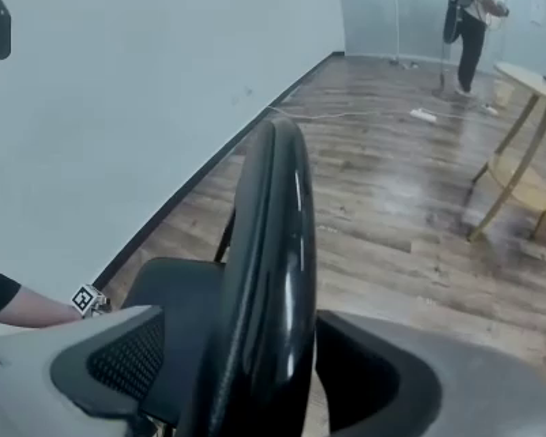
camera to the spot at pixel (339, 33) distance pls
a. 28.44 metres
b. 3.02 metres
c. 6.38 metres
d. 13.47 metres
b
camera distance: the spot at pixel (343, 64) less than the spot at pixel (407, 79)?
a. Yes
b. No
b
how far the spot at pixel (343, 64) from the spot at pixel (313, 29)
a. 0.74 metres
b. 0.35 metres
a
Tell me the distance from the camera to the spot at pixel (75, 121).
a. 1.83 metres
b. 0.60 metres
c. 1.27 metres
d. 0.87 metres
b
